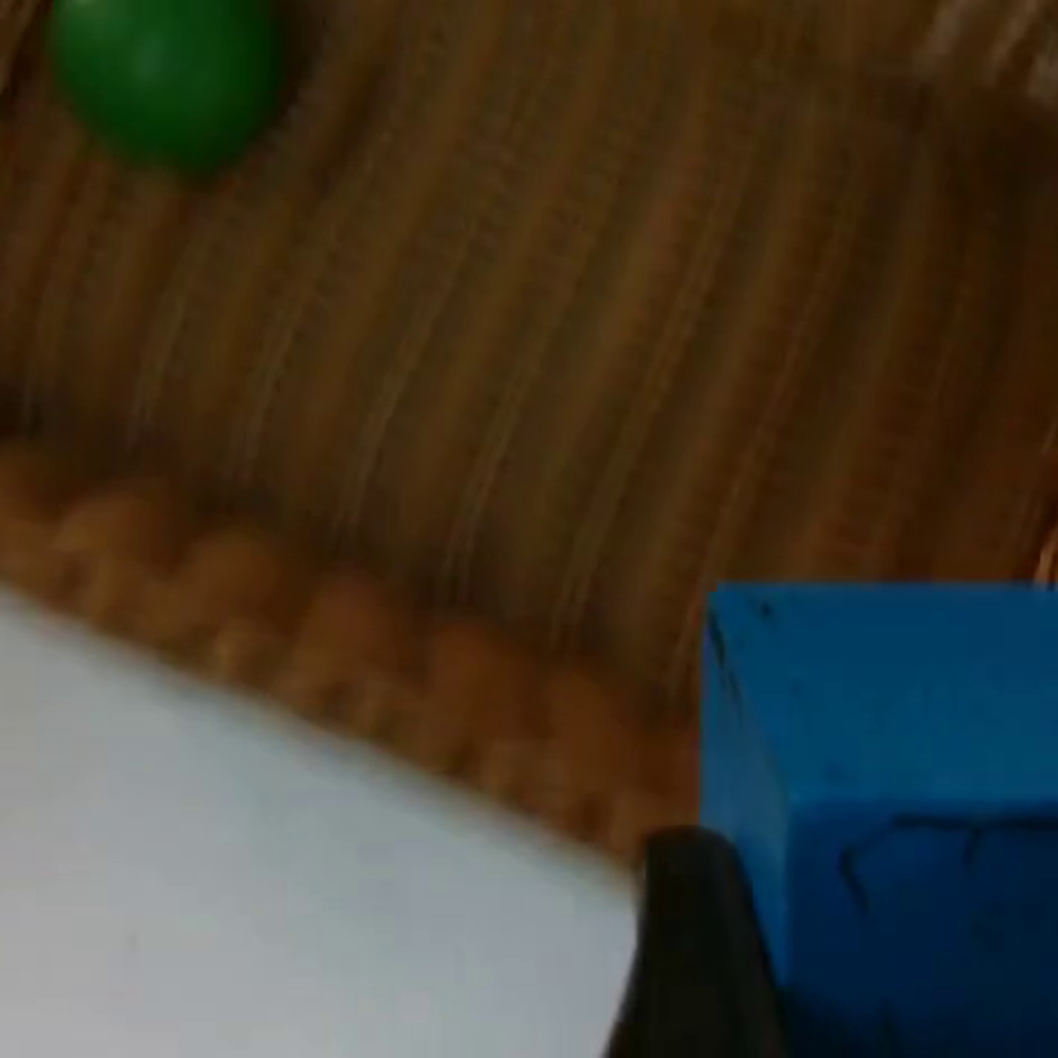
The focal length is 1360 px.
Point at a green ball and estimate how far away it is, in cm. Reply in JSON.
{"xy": [171, 66], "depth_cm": 25.3}
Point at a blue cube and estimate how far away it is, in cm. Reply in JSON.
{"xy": [962, 778], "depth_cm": 9.3}
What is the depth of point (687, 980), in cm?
8.7
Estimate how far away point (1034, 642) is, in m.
0.113
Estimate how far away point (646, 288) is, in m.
0.284
